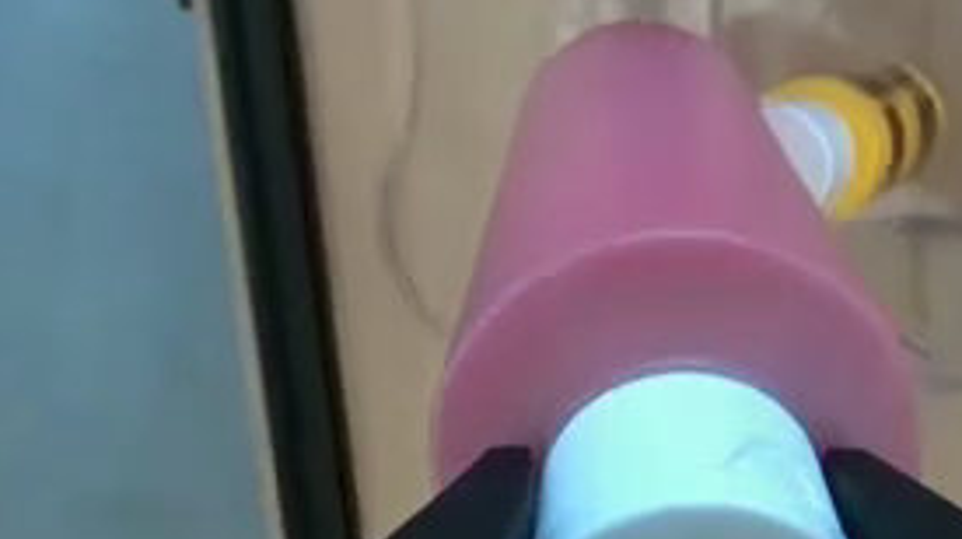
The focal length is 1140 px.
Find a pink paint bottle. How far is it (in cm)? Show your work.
Location: (676, 355)
Edges: (457, 342), (918, 458)
Apparent span = sqrt((918 - 457)^2 + (458 - 342)^2) = 475 px
True span ≈ 4.6 cm
Depth = focal length * true span / apparent span = 1140 * 4.6 / 475 = 11.0 cm
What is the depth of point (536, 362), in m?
0.11
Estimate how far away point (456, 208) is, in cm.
36.4
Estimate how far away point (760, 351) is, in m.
0.11
